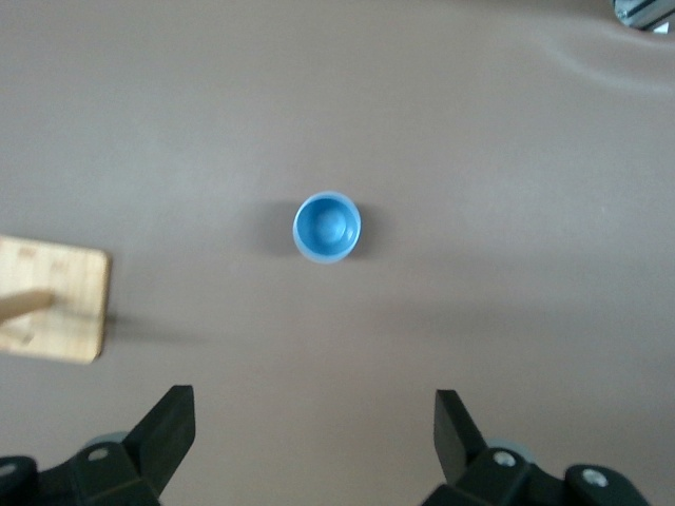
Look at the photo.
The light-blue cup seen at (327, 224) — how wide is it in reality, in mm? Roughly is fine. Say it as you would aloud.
ninety millimetres

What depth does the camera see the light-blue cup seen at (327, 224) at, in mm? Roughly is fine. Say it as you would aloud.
five hundred seventy-five millimetres

